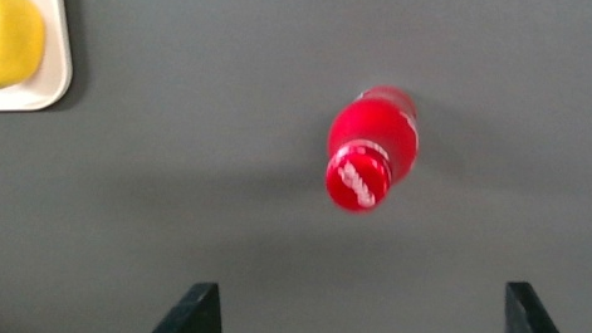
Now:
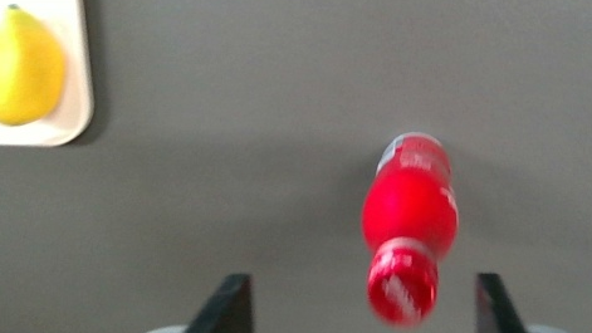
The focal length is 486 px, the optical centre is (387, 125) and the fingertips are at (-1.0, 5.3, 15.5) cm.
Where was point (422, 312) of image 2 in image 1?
[376, 199]
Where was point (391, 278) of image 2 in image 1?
[346, 165]
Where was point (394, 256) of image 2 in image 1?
[349, 149]
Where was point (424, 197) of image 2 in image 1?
[383, 115]
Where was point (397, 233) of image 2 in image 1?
[356, 136]
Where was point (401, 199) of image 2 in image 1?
[362, 116]
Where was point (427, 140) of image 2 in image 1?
[395, 88]
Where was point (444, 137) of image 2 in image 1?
[411, 88]
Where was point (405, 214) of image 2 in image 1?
[364, 124]
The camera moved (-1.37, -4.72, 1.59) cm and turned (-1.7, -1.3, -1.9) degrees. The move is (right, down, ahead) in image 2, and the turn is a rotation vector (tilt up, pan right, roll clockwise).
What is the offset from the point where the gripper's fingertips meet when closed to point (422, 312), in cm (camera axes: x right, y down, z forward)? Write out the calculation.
Same point in image 1: (376, 199)
Lens distortion: small
With the camera's turn undone = (376, 199) rotated by (1.7, 1.3, 1.9) degrees = (385, 184)
Parallax in y = 184 - 312 = -128 px
Pixels from centre = 184 - 125 = 59 px
Depth = (focal length * move down - pixels from centre * move ahead) / parallax = (486 * (-4.72) - 59 * 1.59) / (-128) = (-2293.92 - 93.81) / (-128) = -2387.73 / (-128) = 18.7 cm
Right of the camera = (x - centre x) * depth / focal length = (422 - 387) * 18.7 / 486 = 1.3 cm
Down from the camera = (y - centre y) * depth / focal length = (312 - 125) * 18.7 / 486 = 7.2 cm
Offset = (right, down, depth) - fingertips = (1.3, 7.2, 18.7) - (-1.0, 5.3, 15.5) = (2.3, 1.9, 3.2) cm
Would the fingertips close on that exact spot? no
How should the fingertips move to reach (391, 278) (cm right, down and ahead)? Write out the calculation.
Same point in image 1: (346, 165)
Lens distortion: small
With the camera's turn undone = (346, 165) rotated by (1.7, 1.3, 1.9) degrees = (356, 149)
Parallax in y = 149 - 278 = -129 px
Pixels from centre = 149 - 125 = 24 px
Depth = (focal length * move down - pixels from centre * move ahead) / parallax = (486 * (-4.72) - 24 * 1.59) / (-129) = (-2293.92 - 38.16) / (-129) = -2332.08 / (-129) = 18.1 cm
Right of the camera = (x - centre x) * depth / focal length = (391 - 387) * 18.1 / 486 = 0.1 cm
Down from the camera = (y - centre y) * depth / focal length = (278 - 125) * 18.1 / 486 = 5.7 cm
Offset = (right, down, depth) - fingertips = (0.1, 5.7, 18.1) - (-1.0, 5.3, 15.5) = (1.1, 0.4, 2.6) cm
Would the fingertips close on that exact spot? no
